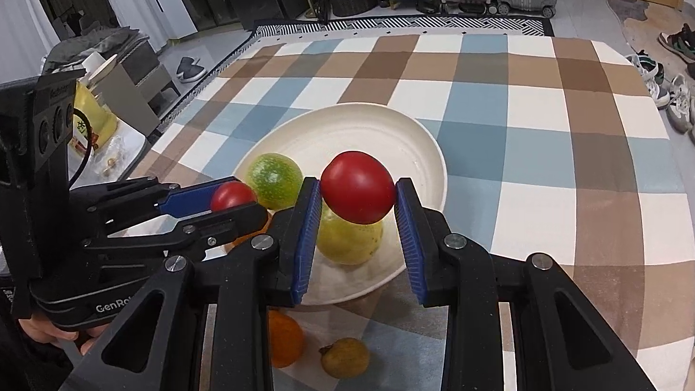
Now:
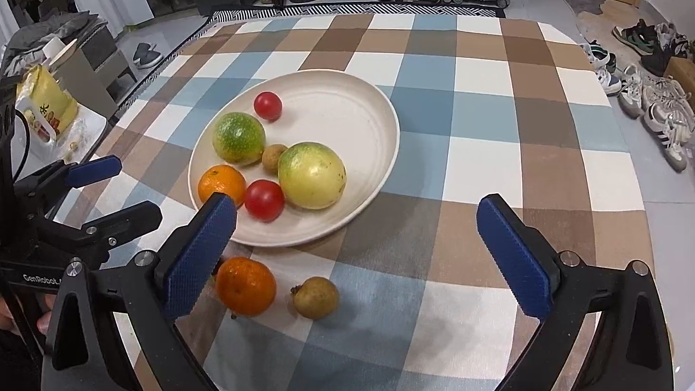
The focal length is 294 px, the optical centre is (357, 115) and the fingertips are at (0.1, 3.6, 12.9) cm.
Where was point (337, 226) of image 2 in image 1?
[375, 287]
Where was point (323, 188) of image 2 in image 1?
[360, 243]
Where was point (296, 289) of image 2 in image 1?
[325, 350]
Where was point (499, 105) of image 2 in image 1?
[554, 142]
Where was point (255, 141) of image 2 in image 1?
[289, 187]
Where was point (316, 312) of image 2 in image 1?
[344, 374]
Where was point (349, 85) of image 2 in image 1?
[392, 121]
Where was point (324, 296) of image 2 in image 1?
[353, 360]
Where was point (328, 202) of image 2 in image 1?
[366, 258]
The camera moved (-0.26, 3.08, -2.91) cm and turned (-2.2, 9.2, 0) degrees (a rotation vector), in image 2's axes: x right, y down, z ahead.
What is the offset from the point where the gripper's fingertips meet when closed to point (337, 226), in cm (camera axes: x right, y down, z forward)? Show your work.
Match in image 1: (375, 287)
Lens distortion: too large to triangulate
Depth by eye ≈ 21.9 cm
Right of the camera ≈ -1.5 cm
Down from the camera ≈ 8.7 cm
Offset = (right, down, depth) − fingertips = (-1.5, 8.7, 21.9) − (0.1, 3.6, 12.9) = (-1.6, 5.1, 9.0) cm
Is that point where the fingertips would close? no
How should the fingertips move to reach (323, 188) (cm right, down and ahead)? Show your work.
Match in image 1: (360, 243)
Lens distortion: too large to triangulate
Depth by eye ≈ 23.4 cm
Right of the camera = (x − centre x) × depth / focal length = (323 − 357) × 23.4 / 294 = -2.7 cm
Down from the camera = (y − centre y) × depth / focal length = (188 − 115) × 23.4 / 294 = 5.8 cm
Offset = (right, down, depth) − fingertips = (-2.7, 5.8, 23.4) − (0.1, 3.6, 12.9) = (-2.8, 2.2, 10.5) cm
Is that point where the fingertips would close? no
